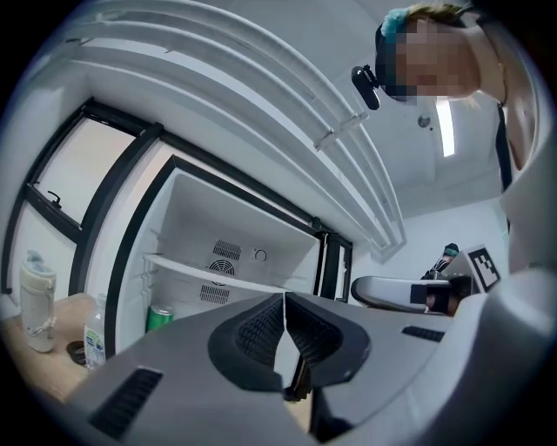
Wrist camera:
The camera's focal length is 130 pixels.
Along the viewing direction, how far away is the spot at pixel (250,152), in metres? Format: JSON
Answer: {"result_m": 0.795}
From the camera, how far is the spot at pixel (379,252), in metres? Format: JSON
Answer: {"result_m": 2.086}
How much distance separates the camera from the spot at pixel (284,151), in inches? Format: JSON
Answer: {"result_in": 37.1}
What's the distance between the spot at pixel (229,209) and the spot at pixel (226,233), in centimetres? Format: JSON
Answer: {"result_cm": 16.0}
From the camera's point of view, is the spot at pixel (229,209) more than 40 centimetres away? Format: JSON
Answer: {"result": false}
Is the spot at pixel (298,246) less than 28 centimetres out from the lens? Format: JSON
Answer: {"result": false}
